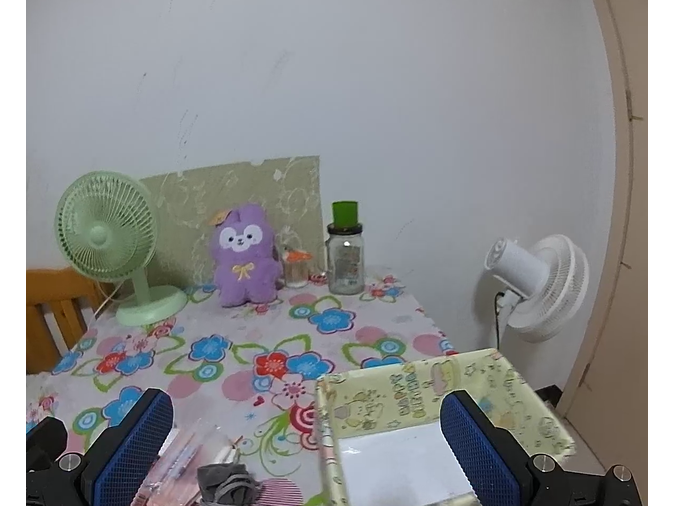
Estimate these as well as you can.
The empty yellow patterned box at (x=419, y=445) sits 29 cm from the camera.
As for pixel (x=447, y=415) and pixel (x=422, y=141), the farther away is pixel (x=422, y=141).
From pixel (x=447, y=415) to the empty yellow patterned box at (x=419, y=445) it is 24 cm.
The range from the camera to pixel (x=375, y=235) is 80 cm.
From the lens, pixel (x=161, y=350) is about 49 cm away.
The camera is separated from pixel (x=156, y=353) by 47 cm.
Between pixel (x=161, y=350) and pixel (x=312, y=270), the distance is 41 cm.
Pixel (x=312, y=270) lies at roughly 79 cm from the camera.
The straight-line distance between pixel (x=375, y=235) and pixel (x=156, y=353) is 56 cm.
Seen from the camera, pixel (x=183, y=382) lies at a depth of 40 cm.
